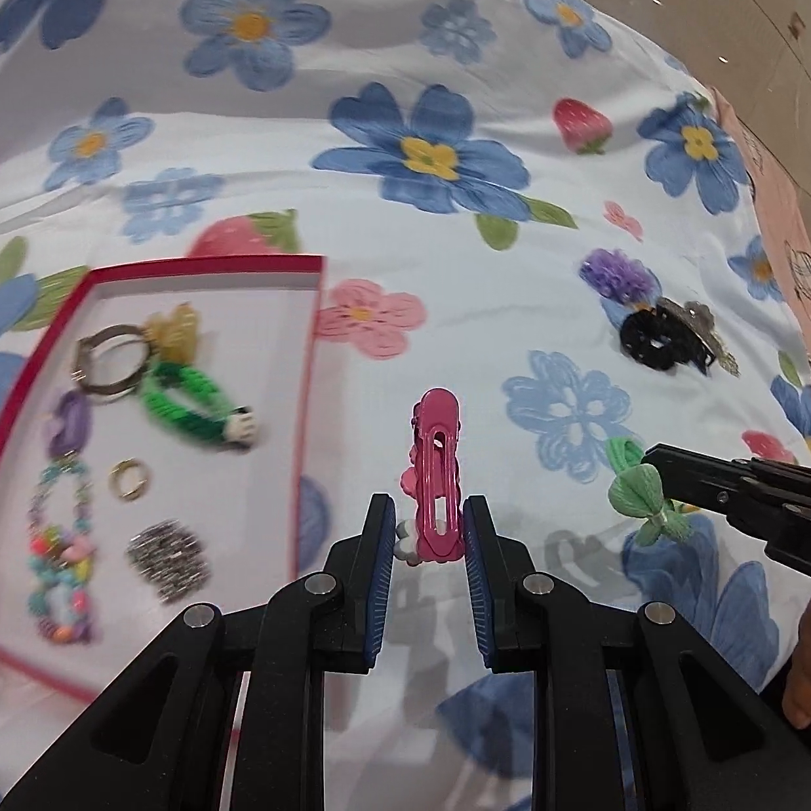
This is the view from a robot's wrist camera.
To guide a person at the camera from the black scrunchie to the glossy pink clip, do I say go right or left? left
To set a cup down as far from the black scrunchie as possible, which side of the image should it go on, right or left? left
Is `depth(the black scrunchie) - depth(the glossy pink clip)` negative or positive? positive
